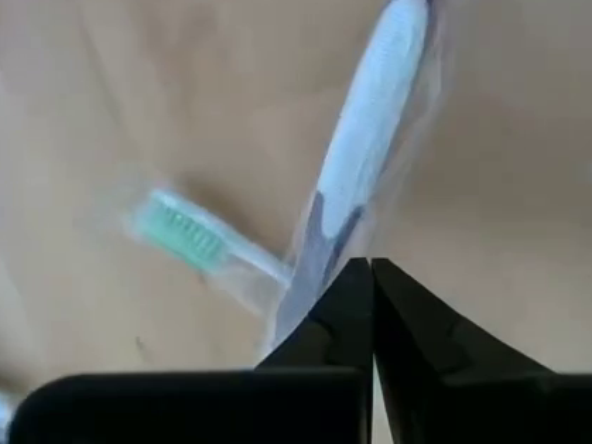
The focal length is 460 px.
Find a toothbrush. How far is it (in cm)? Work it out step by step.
Pixel: (394, 50)
Edge pixels: (334, 136), (386, 155)
Apparent span = sqrt((386 - 334)**2 + (155 - 136)**2) = 55 px
Real span ~ 1.4 cm
Depth = focal length * real span / apparent span = 460 * 1.4 / 55 = 11.7 cm
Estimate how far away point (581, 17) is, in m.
0.096
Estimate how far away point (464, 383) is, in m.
0.053
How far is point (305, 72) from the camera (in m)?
0.121
